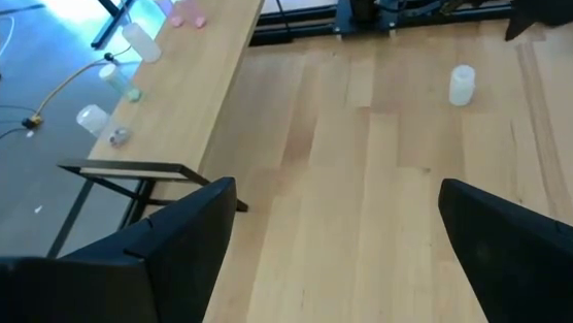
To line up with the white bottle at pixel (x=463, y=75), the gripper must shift right.
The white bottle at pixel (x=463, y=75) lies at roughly 19.0 inches from the camera.
